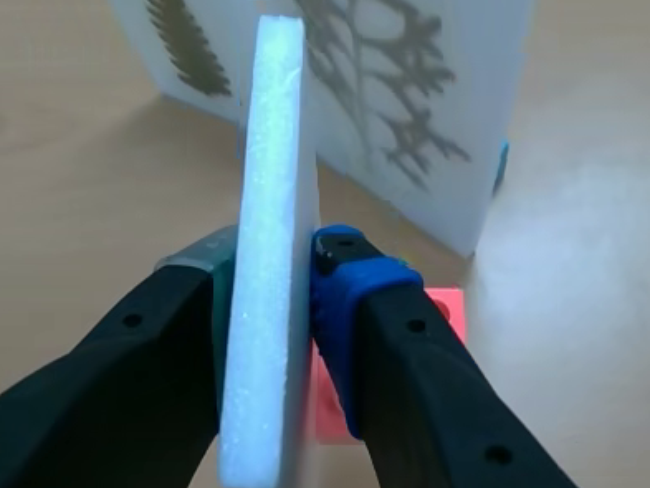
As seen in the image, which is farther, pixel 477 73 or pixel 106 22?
pixel 106 22

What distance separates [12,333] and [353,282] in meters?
0.188

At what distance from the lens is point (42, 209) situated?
0.875 feet

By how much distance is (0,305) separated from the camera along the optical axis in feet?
0.815

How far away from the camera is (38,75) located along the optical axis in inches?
11.89

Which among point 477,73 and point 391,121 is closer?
point 477,73

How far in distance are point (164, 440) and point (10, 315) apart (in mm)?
180

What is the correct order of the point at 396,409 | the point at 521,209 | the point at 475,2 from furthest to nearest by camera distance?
1. the point at 521,209
2. the point at 475,2
3. the point at 396,409

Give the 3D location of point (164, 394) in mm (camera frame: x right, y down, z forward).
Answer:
(-22, 21, 91)

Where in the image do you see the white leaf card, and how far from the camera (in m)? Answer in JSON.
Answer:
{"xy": [268, 138], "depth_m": 0.094}

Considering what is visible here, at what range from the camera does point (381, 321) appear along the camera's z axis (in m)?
0.089

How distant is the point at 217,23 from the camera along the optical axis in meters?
0.221

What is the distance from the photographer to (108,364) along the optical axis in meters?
0.079

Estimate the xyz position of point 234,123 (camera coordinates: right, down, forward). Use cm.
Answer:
(-3.8, -5.0, 27.2)

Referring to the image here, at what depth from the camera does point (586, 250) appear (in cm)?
22.4

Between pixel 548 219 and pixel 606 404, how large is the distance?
0.068 m

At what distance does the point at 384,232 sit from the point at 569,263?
67 millimetres

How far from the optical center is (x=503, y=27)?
0.135m
